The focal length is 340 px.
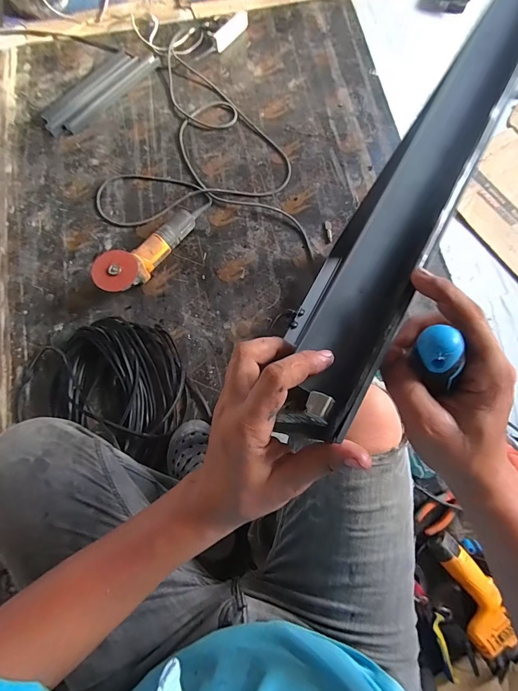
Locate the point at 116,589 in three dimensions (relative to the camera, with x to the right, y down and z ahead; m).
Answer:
(-0.105, 0.179, 0.253)

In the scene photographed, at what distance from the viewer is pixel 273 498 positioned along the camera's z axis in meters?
0.232

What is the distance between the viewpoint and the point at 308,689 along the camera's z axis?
28.0 cm

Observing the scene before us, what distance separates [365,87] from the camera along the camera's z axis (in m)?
1.020

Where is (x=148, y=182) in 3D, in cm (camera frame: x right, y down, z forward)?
(-30.8, -45.5, 96.2)

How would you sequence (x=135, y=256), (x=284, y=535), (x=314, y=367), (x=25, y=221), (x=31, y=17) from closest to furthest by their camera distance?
(x=314, y=367), (x=284, y=535), (x=135, y=256), (x=25, y=221), (x=31, y=17)

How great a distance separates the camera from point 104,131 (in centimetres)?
100.4

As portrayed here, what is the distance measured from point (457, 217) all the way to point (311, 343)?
2.942 feet

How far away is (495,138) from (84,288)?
47.44 inches

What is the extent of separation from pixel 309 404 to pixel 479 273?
867 millimetres

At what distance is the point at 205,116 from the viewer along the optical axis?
40.07 inches

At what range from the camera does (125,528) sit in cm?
27.3

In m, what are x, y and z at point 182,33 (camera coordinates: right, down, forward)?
(-0.242, -0.992, 1.097)

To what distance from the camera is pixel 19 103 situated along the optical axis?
1.030m

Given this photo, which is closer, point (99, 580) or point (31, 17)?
point (99, 580)

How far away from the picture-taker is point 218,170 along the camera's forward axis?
967 mm

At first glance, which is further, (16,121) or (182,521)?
(16,121)

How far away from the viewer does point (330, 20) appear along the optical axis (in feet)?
3.597

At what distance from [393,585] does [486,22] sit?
0.565 m

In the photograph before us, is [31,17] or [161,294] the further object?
[31,17]

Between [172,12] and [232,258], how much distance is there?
919mm

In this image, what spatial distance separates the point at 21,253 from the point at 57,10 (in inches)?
34.25

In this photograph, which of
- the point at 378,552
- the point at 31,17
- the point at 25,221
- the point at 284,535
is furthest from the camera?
the point at 31,17
